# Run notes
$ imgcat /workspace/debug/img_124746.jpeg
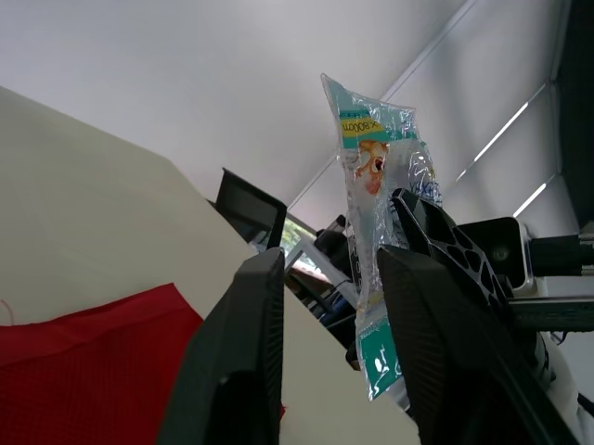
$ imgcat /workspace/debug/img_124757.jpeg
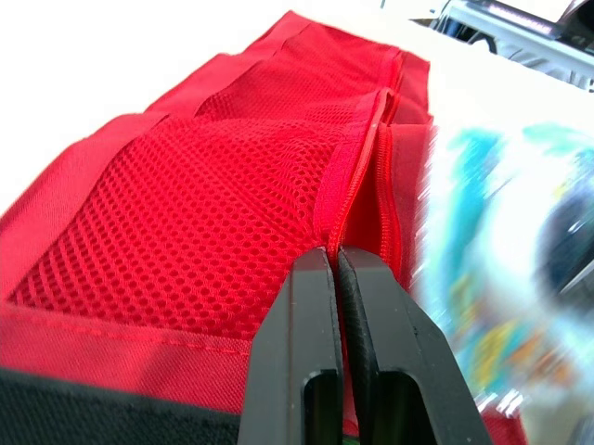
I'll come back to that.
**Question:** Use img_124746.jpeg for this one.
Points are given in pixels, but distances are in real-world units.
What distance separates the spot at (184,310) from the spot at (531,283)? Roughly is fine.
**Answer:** roughly 300 mm

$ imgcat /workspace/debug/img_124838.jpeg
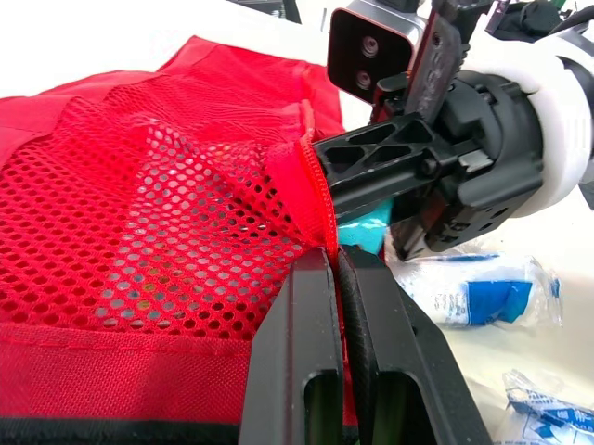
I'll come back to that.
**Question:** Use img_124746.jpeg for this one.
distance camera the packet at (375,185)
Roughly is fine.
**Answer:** 140 mm.

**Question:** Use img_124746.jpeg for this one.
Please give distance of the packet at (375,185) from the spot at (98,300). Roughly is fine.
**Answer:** Roughly 256 mm in a straight line.

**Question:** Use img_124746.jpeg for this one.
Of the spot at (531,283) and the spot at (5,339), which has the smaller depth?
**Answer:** It's the spot at (531,283).

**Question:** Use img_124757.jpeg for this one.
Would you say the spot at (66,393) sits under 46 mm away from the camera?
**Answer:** No

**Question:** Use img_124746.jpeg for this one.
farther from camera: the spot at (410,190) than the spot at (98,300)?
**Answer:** No

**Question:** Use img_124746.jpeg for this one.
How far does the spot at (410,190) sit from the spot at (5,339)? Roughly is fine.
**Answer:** It comes to 232 mm.

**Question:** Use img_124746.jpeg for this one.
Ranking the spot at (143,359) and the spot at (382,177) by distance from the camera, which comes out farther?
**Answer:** I'd go with the spot at (143,359).

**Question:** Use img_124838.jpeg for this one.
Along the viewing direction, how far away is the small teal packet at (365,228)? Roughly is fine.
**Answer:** It's about 114 mm away.

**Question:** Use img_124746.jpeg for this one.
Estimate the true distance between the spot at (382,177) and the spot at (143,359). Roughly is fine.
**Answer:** Close to 224 mm.

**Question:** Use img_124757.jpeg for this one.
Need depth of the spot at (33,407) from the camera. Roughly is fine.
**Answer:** Close to 84 mm.

